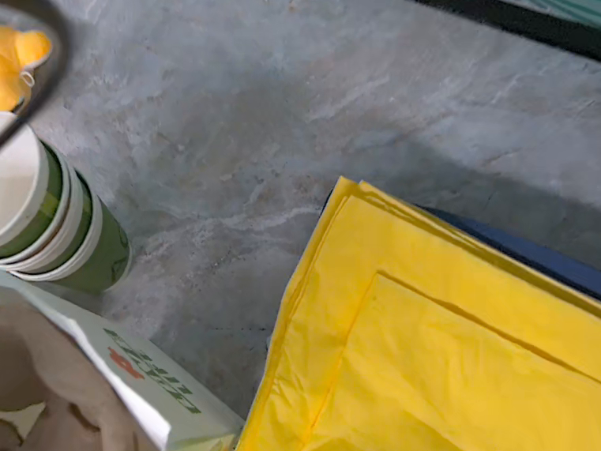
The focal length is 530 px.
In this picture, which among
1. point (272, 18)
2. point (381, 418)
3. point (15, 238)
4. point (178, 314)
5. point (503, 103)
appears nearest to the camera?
point (15, 238)

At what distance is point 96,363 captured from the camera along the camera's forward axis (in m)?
0.193

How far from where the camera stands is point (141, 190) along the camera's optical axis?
0.486 metres

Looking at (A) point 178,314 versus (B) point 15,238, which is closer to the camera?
(B) point 15,238

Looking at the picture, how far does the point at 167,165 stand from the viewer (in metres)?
0.492

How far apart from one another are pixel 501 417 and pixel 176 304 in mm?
239

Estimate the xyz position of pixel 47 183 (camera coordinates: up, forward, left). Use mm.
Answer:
(24, 302, 155)

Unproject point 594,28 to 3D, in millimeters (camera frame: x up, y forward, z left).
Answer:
(155, 521, -231)

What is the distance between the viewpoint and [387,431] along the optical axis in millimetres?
363

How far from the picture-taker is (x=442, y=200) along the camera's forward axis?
467 mm

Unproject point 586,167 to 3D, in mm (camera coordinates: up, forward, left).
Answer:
(42, 469, -201)

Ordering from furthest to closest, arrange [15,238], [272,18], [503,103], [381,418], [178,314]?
[272,18], [503,103], [178,314], [381,418], [15,238]

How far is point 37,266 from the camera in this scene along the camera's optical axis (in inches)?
12.92

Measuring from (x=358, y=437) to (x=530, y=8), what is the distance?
38.2 cm

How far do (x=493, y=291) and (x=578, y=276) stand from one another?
51mm

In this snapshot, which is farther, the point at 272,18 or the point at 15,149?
the point at 272,18

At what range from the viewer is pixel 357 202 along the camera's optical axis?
364 mm

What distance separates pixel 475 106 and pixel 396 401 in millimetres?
244

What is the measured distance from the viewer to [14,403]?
0.731ft

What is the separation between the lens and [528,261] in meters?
0.382

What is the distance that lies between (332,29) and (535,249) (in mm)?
255

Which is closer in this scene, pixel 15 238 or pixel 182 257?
pixel 15 238

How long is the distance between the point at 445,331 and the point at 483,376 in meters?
0.032
